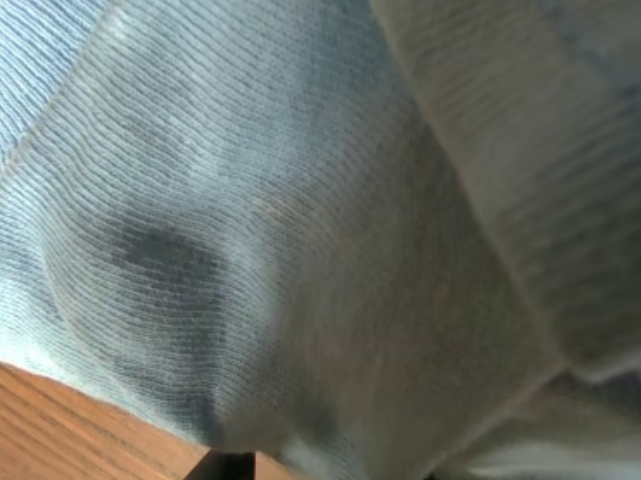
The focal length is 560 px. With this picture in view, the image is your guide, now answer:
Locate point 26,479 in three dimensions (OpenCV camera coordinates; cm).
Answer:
(-8.0, 6.5, 14.8)

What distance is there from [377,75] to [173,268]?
42 mm

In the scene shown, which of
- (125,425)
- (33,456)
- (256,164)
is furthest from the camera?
(33,456)

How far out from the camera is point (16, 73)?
0.268 ft

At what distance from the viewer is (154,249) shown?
84 millimetres

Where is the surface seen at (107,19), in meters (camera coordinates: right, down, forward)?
(-0.028, -0.028, 0.074)

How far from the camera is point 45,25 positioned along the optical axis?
0.08m

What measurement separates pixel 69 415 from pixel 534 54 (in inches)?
4.68

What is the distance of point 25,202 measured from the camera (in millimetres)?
89

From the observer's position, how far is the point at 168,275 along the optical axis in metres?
0.09

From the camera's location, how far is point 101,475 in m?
0.13

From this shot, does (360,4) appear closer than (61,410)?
Yes

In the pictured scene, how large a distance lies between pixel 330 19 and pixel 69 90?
4.0 centimetres

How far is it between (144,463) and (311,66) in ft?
0.33

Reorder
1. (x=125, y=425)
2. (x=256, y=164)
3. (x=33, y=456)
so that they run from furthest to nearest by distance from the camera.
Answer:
(x=33, y=456) → (x=125, y=425) → (x=256, y=164)

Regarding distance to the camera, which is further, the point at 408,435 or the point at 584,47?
the point at 408,435

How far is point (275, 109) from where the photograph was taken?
0.07 m

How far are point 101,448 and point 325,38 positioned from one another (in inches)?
4.24

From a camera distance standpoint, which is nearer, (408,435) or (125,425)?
(408,435)

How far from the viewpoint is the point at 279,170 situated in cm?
7.4

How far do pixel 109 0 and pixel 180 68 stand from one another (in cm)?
1.2

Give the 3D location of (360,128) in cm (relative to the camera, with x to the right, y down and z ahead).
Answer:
(0.5, -1.3, 6.8)

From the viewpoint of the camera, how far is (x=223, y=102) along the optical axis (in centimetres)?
7.2
